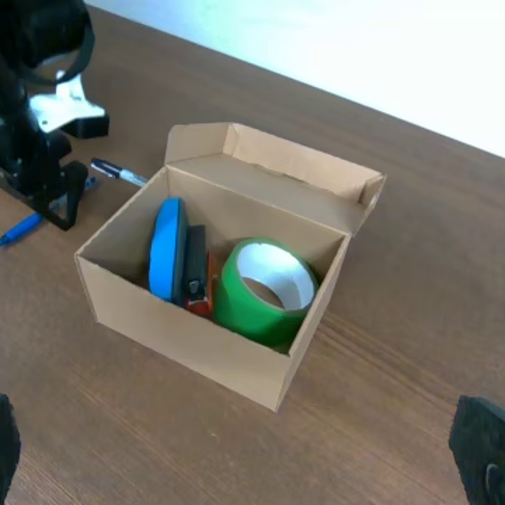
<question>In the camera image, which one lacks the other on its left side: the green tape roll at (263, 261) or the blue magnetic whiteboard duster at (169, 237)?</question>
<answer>The blue magnetic whiteboard duster.</answer>
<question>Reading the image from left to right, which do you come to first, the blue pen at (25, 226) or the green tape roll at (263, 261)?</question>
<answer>The blue pen.</answer>
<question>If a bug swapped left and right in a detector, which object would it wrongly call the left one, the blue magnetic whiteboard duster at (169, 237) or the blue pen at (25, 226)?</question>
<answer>The blue magnetic whiteboard duster.</answer>
